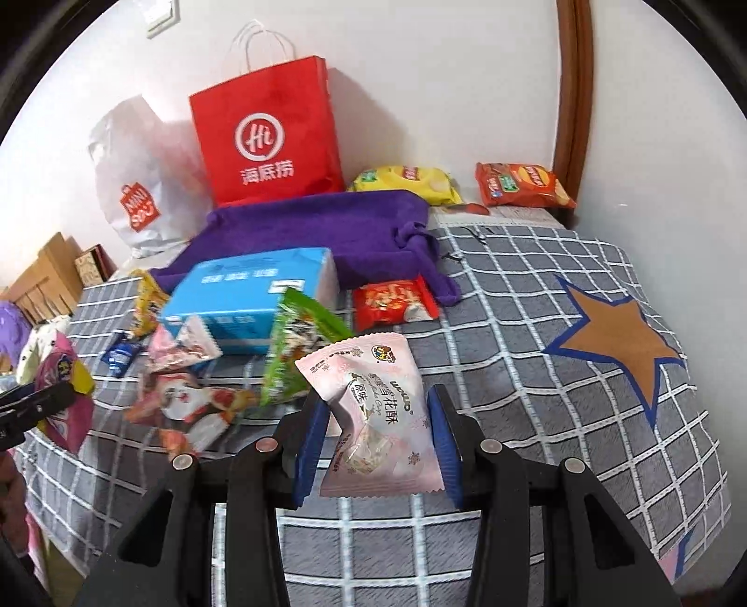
For an observer way out past the pale pink packet at column 369, row 380 and the small red packet at column 395, row 302, facing the camera, which would be the background object, the small red packet at column 395, row 302 or the pale pink packet at column 369, row 380?

the pale pink packet

To get rid of the blue tissue box at column 234, row 293 with a single half-width crop, which side should I cut away, left or right?

left

If the goal is to get the blue tissue box at column 234, row 293 nearer the photo's vertical midline, should I tap its left or right side?

left

